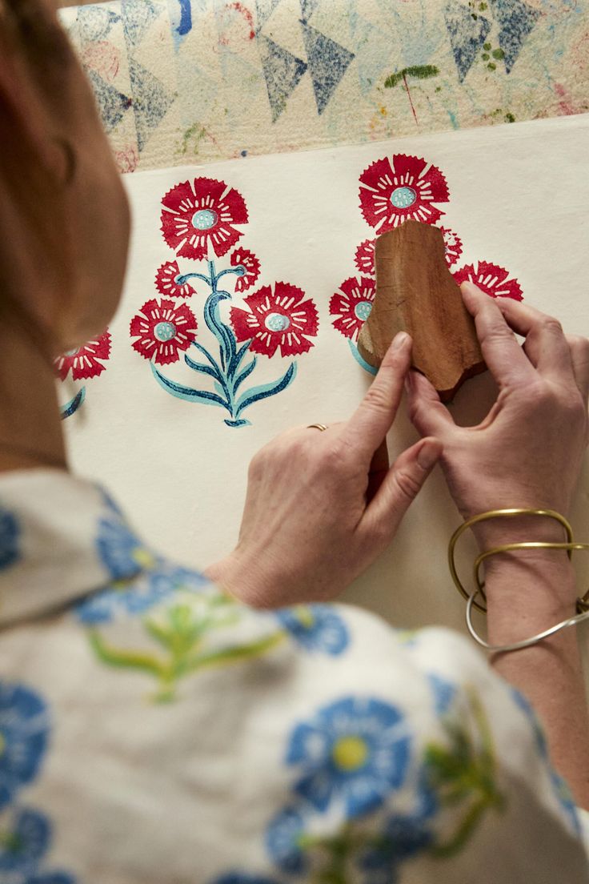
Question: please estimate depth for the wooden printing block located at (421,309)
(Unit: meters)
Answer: 0.626m

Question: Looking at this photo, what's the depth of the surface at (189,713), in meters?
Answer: 0.388m

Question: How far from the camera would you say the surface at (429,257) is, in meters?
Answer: 0.632m

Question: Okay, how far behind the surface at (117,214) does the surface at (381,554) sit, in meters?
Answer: 0.161m

